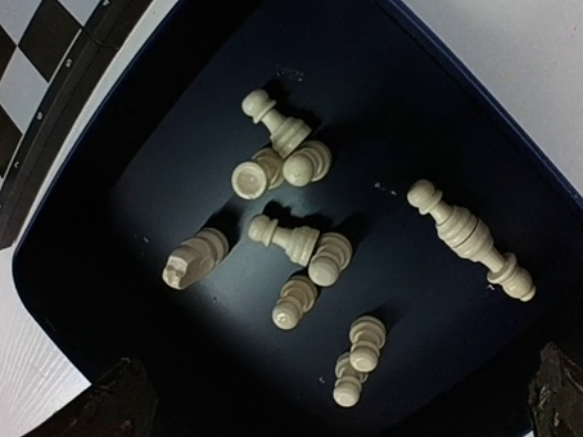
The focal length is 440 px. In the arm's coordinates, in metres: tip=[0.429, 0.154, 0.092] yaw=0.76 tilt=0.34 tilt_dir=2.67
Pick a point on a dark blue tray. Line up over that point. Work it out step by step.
Dark blue tray: at (287, 17)
Where the gripper would land: (364, 259)
Gap right in the picture ≈ -0.029 m
Gap up in the picture ≈ 0.101 m
Picture right, in the arm's axes = (cos(yaw), sin(yaw)) = (cos(0.76), sin(0.76)) = (0.725, 0.689)
Picture up, in the arm's axes = (-sin(yaw), cos(yaw)) = (-0.689, 0.725)
Move = gap right × picture right + gap up × picture up = -0.029 × (0.725, 0.689) + 0.101 × (-0.689, 0.725) = (-0.091, 0.053) m
New position = tip + move = (0.429, 0.154) + (-0.091, 0.053) = (0.338, 0.207) m
Distance to move = √((-0.091)² + 0.053²) = 0.105 m
Already lined up (within 0.02 m)? 0.105 ≥ 0.02, so no
